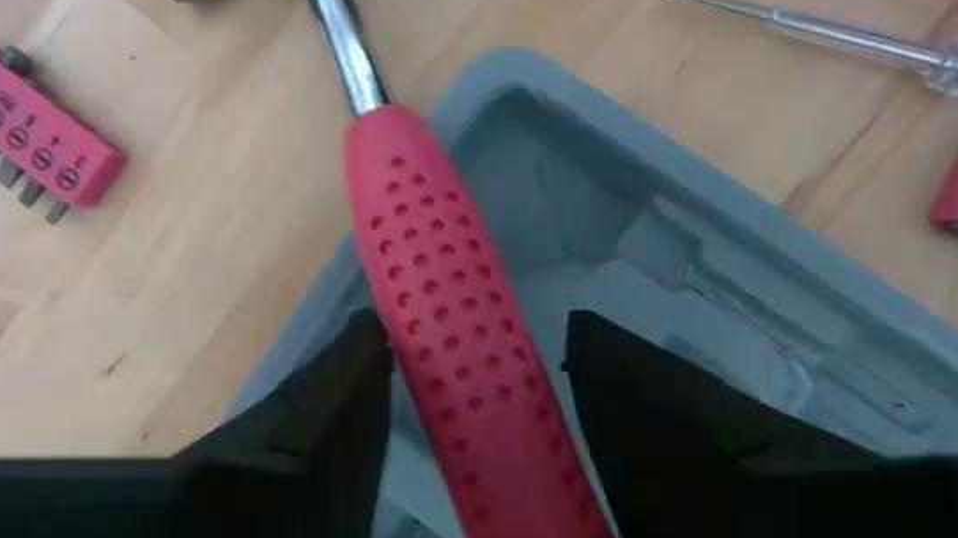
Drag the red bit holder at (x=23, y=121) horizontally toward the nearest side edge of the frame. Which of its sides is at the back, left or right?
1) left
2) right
2
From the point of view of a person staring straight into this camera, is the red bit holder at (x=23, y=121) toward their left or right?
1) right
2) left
1
